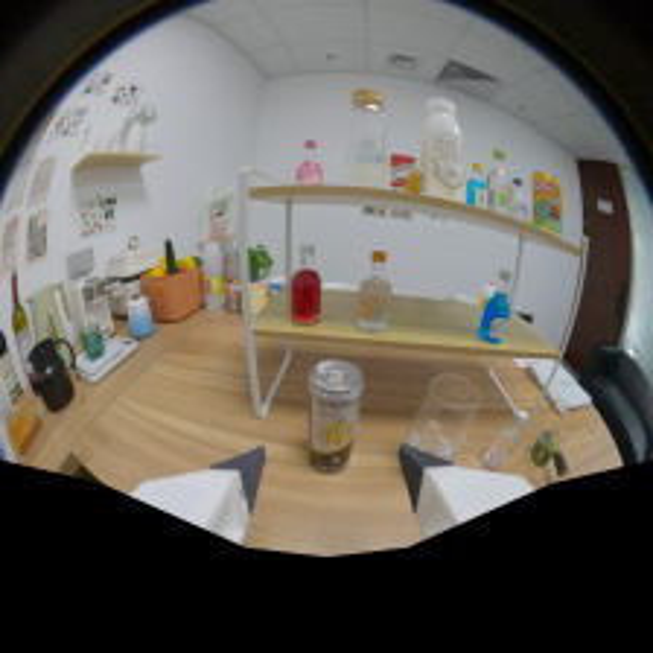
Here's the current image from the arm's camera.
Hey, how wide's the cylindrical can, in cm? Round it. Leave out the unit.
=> 5
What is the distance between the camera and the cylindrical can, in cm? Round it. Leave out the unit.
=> 24
